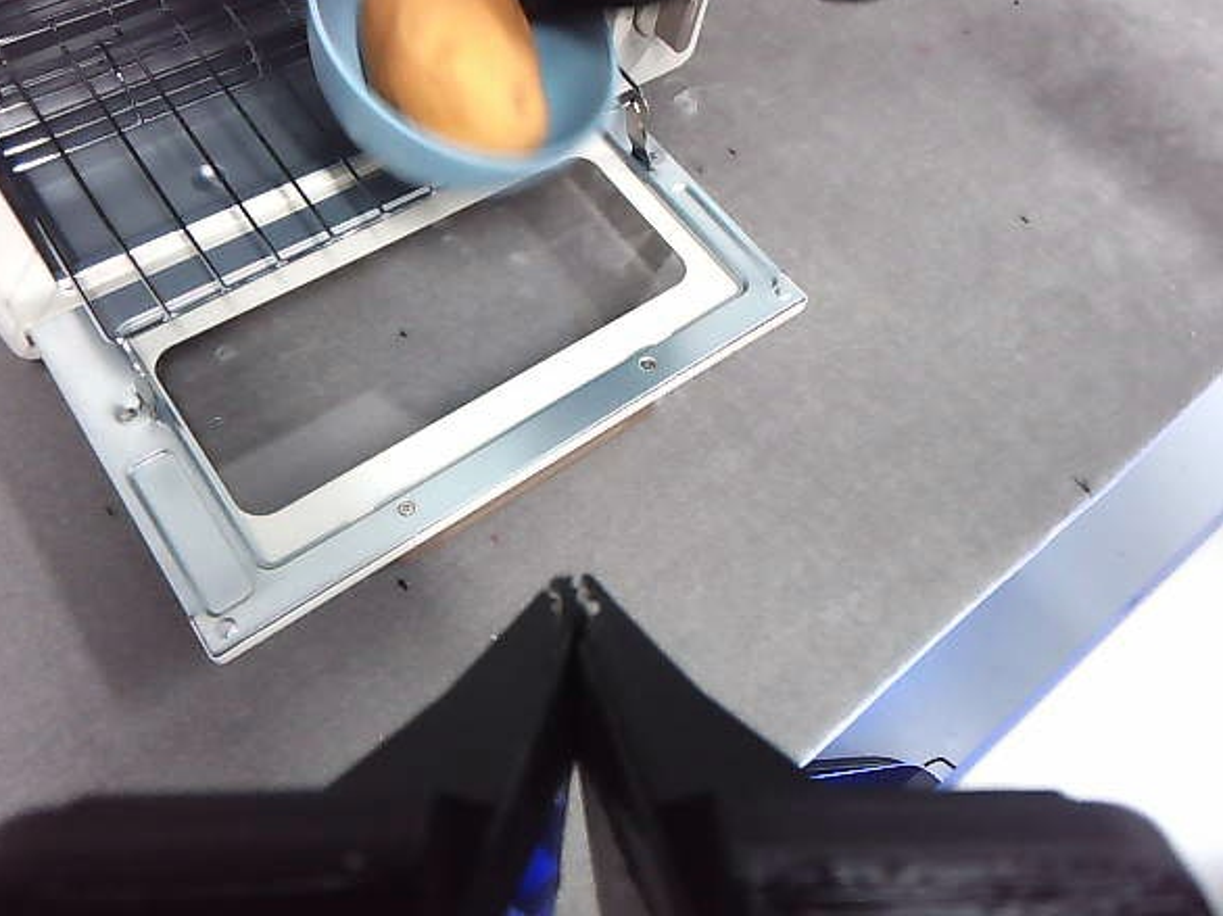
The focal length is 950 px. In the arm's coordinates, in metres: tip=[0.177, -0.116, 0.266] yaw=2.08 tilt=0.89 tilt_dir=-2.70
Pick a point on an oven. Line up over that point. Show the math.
Oven: pixel (314, 357)
Spot straight below the gripper: (518, 858)
Gap right in the picture ~ -0.102 m
Gap up in the picture ~ 0.209 m
Picture right, in the arm's axes = (cos(yaw), sin(yaw)) = (cos(2.08), sin(2.08)) = (-0.487, 0.873)
Picture up, in the arm's axes = (-sin(yaw), cos(yaw)) = (-0.873, -0.487)
Move = gap right * picture right + gap up * picture up = -0.102 * (-0.487, 0.873) + 0.209 * (-0.873, -0.487) = (-0.133, -0.191) m
New position = tip + move = (0.177, -0.116) + (-0.133, -0.191) = (0.044, -0.307) m
Length of the move = sqrt((-0.133)**2 + (-0.191)**2) = 0.233 m
Lined up before the move (within 0.02 m)? 0.233 >= 0.02, so no
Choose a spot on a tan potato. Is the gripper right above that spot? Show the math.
Tan potato: pixel (447, 38)
Spot straight below the gripper: (518, 858)
Gap right in the picture ~ -0.039 m
Gap up in the picture ~ 0.268 m
Picture right, in the arm's axes = (cos(yaw), sin(yaw)) = (cos(2.08), sin(2.08)) = (-0.487, 0.873)
Picture up, in the arm's axes = (-sin(yaw), cos(yaw)) = (-0.873, -0.487)
Move = gap right * picture right + gap up * picture up = -0.039 * (-0.487, 0.873) + 0.268 * (-0.873, -0.487) = (-0.215, -0.165) m
New position = tip + move = (0.177, -0.116) + (-0.215, -0.165) = (-0.038, -0.281) m
Length of the move = sqrt((-0.215)**2 + (-0.165)**2) = 0.271 m
Lined up (within 0.02 m)? 0.271 >= 0.02, so no
